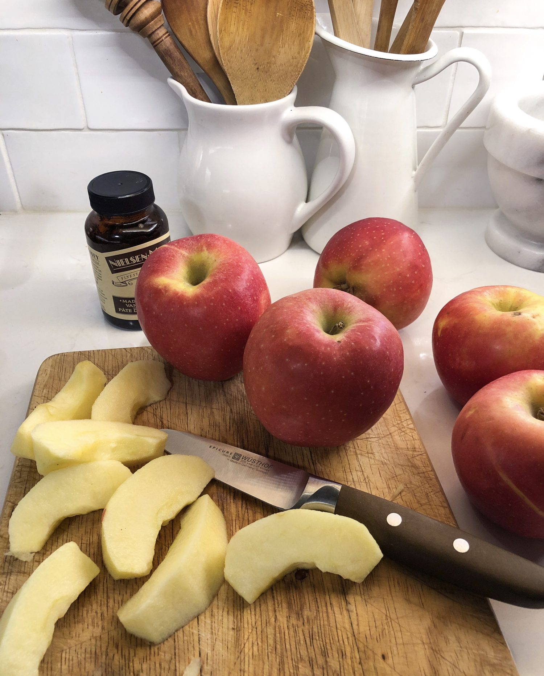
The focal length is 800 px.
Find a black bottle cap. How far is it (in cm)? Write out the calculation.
Location: (120, 192)
Edges: (89, 195), (152, 190)
Apparent size = sqrt((152 - 89)^2 + (195 - 190)^2) = 63 px
Physical size: about 4.0 cm
Distance from the camera = focal length * physical size / apparent size = 800 * 4.0 / 63 = 50.8 cm
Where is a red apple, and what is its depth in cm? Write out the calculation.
Location: (321, 367)
Edges: (257, 417), (384, 318)
Apparent size = sqrt((384 - 257)^2 + (417 - 318)^2) = 161 px
Physical size: about 8.7 cm
Distance from the camera = focal length * physical size / apparent size = 800 * 8.7 / 161 = 43.2 cm
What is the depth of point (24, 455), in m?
0.45
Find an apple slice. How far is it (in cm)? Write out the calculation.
Location: (298, 549)
Edges: (226, 559), (375, 540)
Apparent size = sqrt((375 - 226)^2 + (559 - 540)^2) = 150 px
Physical size: about 7.5 cm
Distance from the camera = focal length * physical size / apparent size = 800 * 7.5 / 150 = 40.0 cm
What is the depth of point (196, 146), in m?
0.57
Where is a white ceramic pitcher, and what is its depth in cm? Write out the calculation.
Location: (379, 132)
Edges: (320, 251), (430, 40)
Apparent size = sqrt((430 - 320)^2 + (251 - 40)^2) = 238 px
Physical size: about 16.9 cm
Distance from the camera = focal length * physical size / apparent size = 800 * 16.9 / 238 = 56.8 cm
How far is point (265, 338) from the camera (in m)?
0.44
